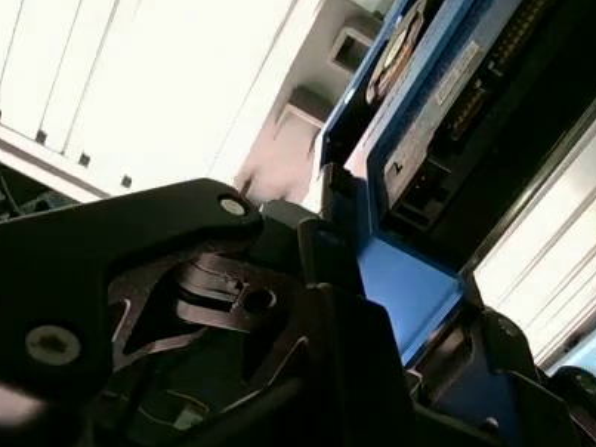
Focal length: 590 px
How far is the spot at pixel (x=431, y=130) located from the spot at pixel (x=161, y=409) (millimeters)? 1799 millimeters
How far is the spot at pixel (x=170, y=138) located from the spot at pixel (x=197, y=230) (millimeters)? 433 millimeters
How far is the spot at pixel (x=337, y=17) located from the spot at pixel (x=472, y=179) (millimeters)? 353 millimeters
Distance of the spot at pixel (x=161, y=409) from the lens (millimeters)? 1777 millimeters
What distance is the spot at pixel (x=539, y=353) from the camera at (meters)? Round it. 0.58 meters
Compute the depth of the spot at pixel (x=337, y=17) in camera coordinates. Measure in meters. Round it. 0.45 meters
